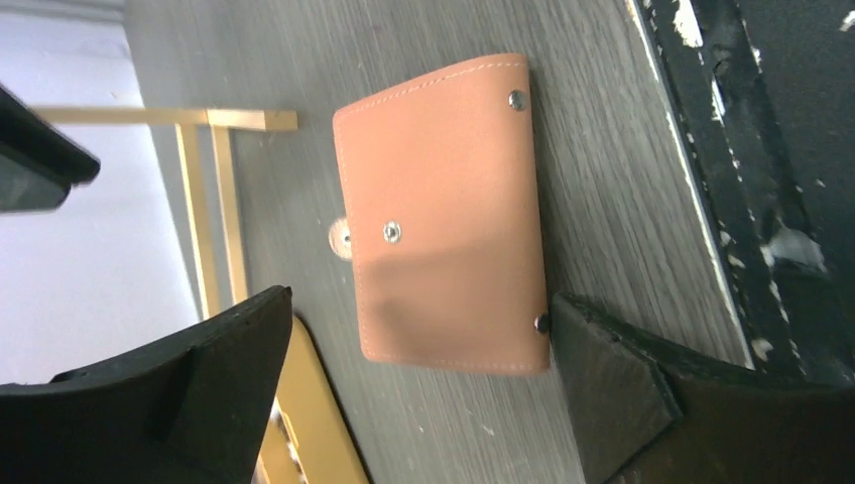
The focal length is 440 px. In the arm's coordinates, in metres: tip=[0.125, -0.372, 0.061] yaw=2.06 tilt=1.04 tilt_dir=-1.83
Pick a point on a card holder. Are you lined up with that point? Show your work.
Card holder: at (435, 146)
Spot straight below the gripper: (447, 289)
Gap right in the picture ≈ -0.010 m
Gap up in the picture ≈ 0.049 m
Picture right, in the arm's axes = (cos(yaw), sin(yaw)) = (cos(2.06), sin(2.06)) = (-0.470, 0.883)
Picture up, in the arm's axes = (-sin(yaw), cos(yaw)) = (-0.883, -0.470)
Move = gap right * picture right + gap up * picture up = -0.010 * (-0.470, 0.883) + 0.049 * (-0.883, -0.470) = (-0.039, -0.032) m
New position = tip + move = (0.125, -0.372) + (-0.039, -0.032) = (0.086, -0.404) m
Distance to move = sqrt((-0.039)^2 + (-0.032)^2) = 0.050 m
Lined up (within 0.02 m)? 0.050 >= 0.02, so no
